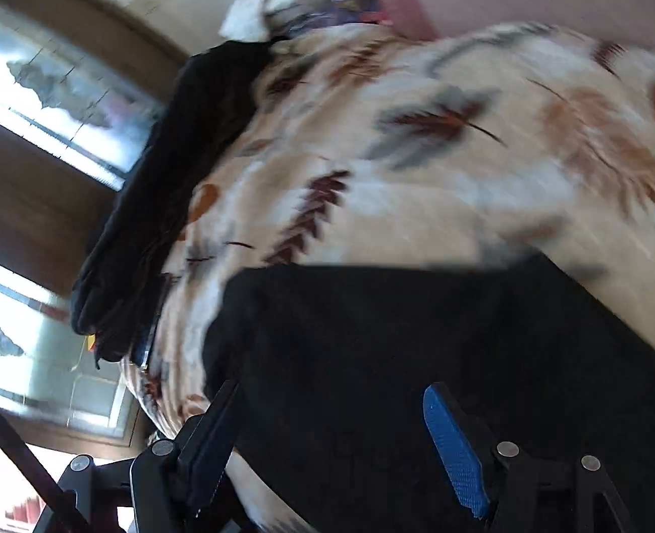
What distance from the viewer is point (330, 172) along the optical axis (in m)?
0.352

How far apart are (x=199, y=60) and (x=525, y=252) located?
67.9cm

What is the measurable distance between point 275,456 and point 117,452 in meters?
1.337

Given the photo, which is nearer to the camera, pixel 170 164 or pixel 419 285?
pixel 419 285

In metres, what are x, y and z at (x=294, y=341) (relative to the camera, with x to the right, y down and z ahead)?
(-0.027, 0.061, 0.248)

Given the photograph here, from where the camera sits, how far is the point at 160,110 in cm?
95.7

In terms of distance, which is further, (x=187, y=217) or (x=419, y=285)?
(x=187, y=217)

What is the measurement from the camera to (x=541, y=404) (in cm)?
14.1

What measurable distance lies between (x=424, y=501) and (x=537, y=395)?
0.097 metres

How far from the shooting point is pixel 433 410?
0.093 metres

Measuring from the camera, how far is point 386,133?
0.332 m

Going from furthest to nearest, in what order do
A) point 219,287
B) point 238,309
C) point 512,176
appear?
point 219,287 → point 238,309 → point 512,176

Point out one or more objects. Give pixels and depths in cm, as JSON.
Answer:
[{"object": "black pants", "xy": [439, 359], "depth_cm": 19.4}]

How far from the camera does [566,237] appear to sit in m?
0.178

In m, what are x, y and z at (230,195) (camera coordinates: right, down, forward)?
(-0.148, -0.111, 0.455)

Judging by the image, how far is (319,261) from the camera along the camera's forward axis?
30.2 centimetres

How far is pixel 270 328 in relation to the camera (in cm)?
26.4

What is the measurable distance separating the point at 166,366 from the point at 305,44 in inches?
25.25
